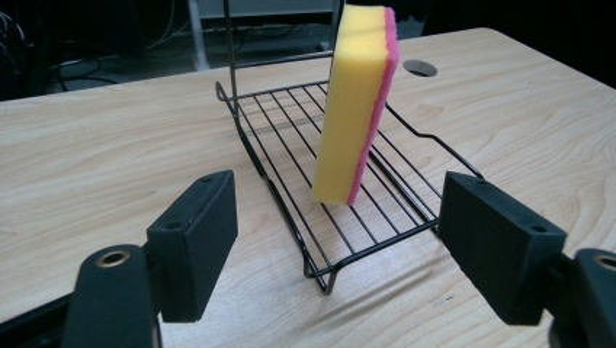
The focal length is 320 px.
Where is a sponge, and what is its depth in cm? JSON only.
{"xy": [356, 109], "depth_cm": 16.5}
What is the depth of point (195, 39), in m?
1.387
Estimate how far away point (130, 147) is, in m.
0.287
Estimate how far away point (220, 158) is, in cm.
28.9
